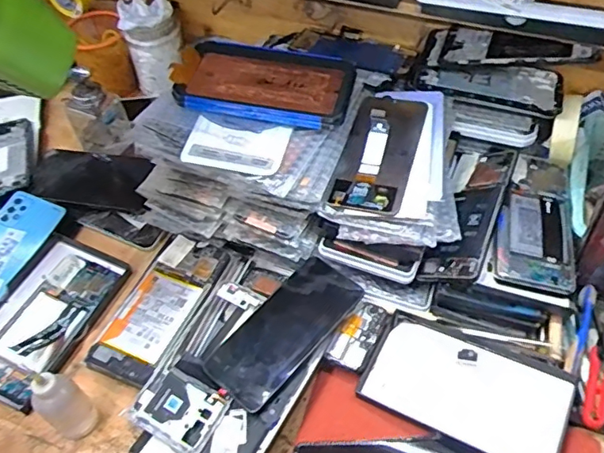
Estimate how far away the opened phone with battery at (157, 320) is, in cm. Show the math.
Endpoints: (207, 243), (110, 377)
Physical size ≈ 17.0 cm
Apparent size = √((207 - 110)² + (377 - 243)²) = 165 px
Focal length ≈ 540 px
Distance = focal length × physical size / apparent size = 540 × 17.0 / 165 = 55.6 cm
